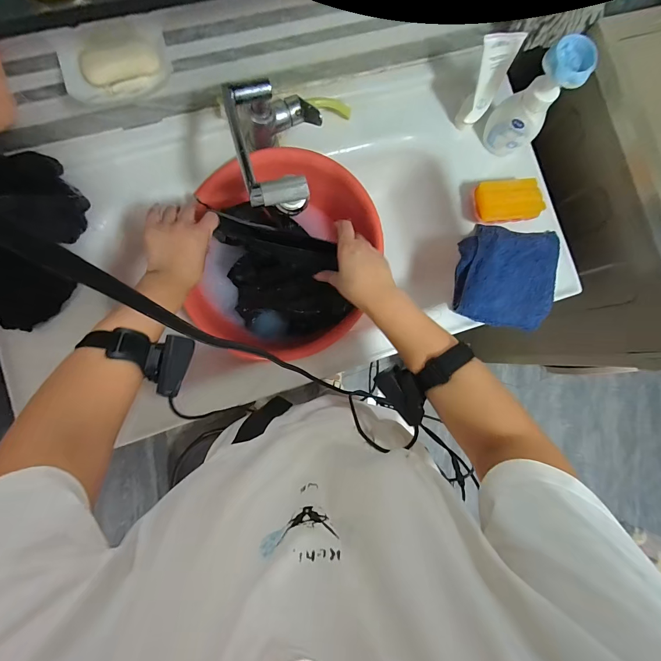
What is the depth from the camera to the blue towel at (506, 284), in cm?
61.6
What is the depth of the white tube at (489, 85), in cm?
55.7
